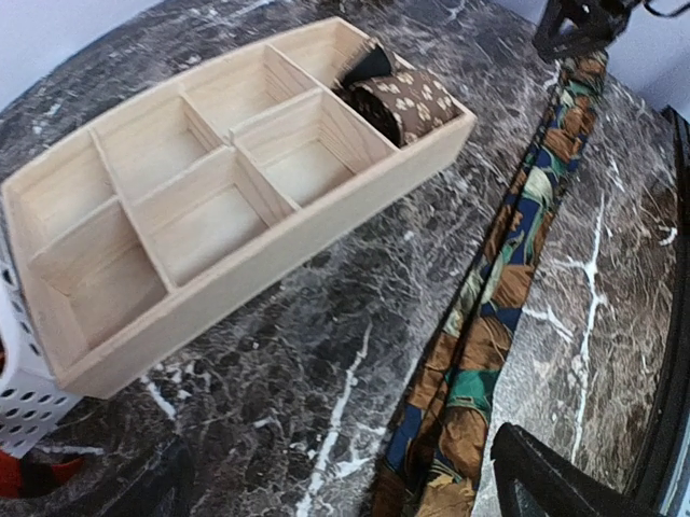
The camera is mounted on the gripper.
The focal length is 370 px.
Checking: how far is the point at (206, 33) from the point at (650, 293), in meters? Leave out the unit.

0.528

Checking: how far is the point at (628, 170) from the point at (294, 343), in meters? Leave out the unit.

0.402

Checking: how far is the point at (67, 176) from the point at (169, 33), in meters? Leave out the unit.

0.237

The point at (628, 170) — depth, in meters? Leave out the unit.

0.322

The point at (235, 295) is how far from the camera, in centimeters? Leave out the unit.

20.3

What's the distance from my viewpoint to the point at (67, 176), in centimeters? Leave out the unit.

21.6

